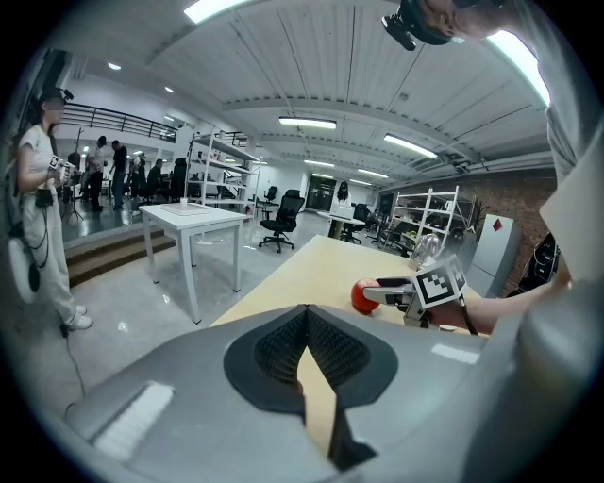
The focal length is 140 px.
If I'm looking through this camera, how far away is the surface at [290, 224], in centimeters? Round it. Its depth is about 249cm.
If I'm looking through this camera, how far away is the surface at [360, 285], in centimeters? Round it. Its depth is about 32cm.
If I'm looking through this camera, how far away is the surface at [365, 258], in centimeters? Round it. Its depth is about 70cm.
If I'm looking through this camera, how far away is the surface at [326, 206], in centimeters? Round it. Its depth is about 543cm.
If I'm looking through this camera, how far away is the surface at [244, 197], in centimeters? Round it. Its depth is about 408cm.
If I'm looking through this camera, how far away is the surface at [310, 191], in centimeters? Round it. Its depth is about 545cm.
